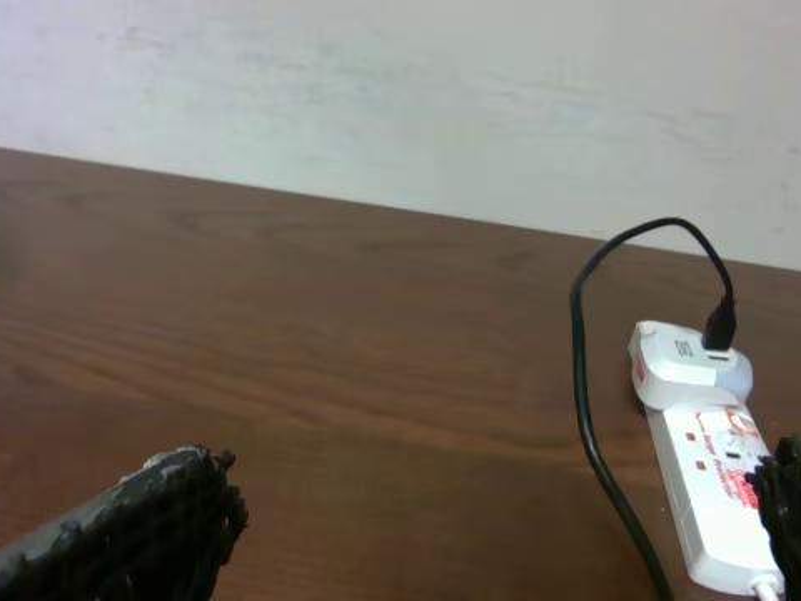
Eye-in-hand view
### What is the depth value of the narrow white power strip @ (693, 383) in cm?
about 34.1 centimeters

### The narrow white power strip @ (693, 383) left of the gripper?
no

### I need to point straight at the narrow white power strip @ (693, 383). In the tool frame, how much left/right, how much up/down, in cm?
right: 13.2 centimeters, down: 11.9 centimeters

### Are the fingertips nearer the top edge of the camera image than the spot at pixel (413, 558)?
yes

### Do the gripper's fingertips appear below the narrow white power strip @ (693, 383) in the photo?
yes

